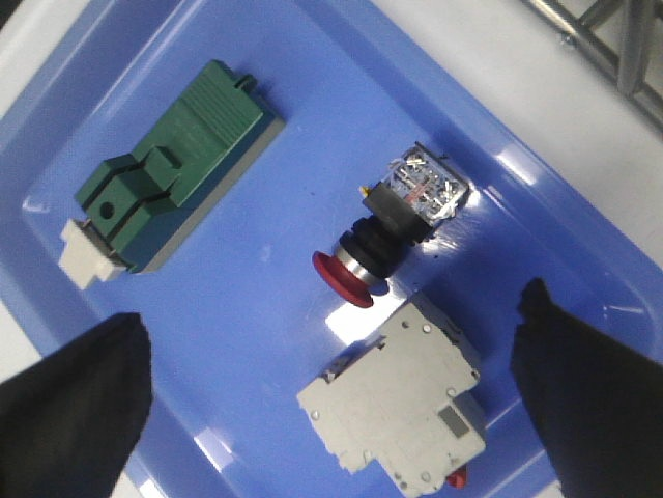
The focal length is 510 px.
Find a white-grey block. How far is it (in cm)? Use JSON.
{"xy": [399, 407], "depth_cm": 22.8}
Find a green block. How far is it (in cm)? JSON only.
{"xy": [176, 166], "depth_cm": 26.4}
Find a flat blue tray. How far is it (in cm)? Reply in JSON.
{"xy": [260, 311], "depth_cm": 28.8}
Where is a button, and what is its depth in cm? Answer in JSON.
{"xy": [385, 230], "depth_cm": 23.7}
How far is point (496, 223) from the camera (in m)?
0.250
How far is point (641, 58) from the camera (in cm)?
19.8
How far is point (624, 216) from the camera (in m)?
0.238
